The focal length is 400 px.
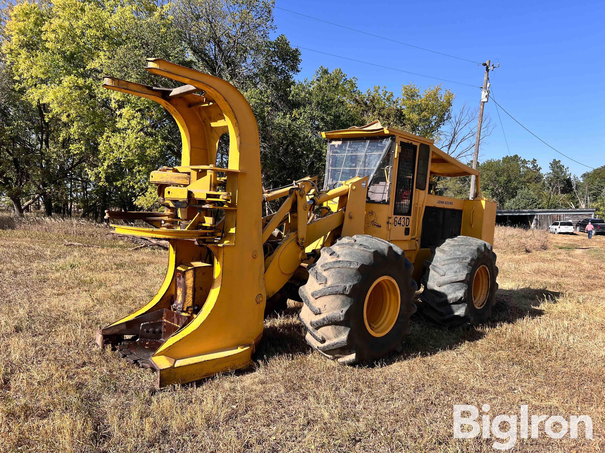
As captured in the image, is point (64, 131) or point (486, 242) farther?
point (64, 131)

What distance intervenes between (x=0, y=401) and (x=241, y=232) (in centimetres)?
252

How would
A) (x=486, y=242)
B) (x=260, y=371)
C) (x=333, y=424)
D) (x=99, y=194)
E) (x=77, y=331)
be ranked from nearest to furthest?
(x=333, y=424), (x=260, y=371), (x=77, y=331), (x=486, y=242), (x=99, y=194)

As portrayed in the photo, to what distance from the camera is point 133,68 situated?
1496cm

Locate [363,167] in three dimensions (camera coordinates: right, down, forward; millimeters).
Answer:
(889, -865, 5797)

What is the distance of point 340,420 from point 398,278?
1914mm

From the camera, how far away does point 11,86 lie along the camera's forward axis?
784 inches

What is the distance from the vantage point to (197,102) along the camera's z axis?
4.72m

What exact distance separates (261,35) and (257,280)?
15.4m

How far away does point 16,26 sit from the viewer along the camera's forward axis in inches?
747

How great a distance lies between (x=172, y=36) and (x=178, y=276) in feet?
47.9

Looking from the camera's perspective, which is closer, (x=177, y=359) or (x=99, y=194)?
(x=177, y=359)

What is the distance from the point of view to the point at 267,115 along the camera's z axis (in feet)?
53.7

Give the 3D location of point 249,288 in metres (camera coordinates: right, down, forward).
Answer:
(-0.57, 0.66, 4.27)

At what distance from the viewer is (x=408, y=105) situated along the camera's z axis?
29.1 meters

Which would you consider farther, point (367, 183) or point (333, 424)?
point (367, 183)

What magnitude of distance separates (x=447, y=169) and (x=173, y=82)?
12.3m

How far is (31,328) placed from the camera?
5.15 meters

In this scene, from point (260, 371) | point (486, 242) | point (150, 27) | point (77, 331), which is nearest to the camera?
point (260, 371)

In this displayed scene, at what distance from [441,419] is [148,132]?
580 inches

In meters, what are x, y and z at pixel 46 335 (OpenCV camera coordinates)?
(-3.18, 1.36, 4.93)

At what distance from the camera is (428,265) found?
228 inches

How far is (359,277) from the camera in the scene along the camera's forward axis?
4160mm
